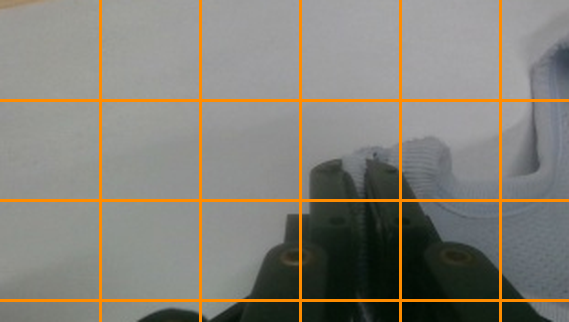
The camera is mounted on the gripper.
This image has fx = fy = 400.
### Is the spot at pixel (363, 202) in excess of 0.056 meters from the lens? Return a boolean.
true

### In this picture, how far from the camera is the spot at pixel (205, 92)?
Somewhere near 0.175 meters.

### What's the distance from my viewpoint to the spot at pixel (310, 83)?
Looks like 0.182 meters.

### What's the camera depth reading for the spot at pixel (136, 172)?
It's roughly 0.161 meters from the lens.

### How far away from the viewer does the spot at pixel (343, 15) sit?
About 0.197 meters.

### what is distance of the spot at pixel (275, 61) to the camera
It's about 0.184 meters away.

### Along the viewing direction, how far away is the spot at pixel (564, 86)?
It's roughly 0.189 meters from the lens.

